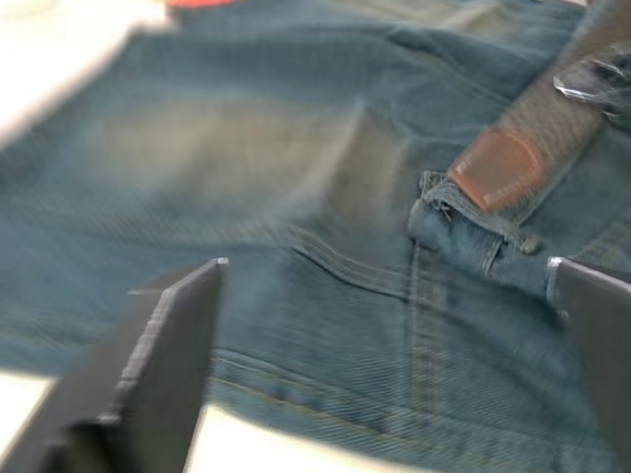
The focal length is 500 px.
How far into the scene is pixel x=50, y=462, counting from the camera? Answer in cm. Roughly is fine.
6cm.
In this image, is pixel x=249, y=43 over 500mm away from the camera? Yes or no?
No.
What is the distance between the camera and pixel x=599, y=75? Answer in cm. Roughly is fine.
23cm.
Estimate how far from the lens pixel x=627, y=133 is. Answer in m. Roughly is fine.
0.23m.
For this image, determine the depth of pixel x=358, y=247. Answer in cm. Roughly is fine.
21cm.
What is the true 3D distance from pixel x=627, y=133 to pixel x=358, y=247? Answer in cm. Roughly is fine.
14cm.
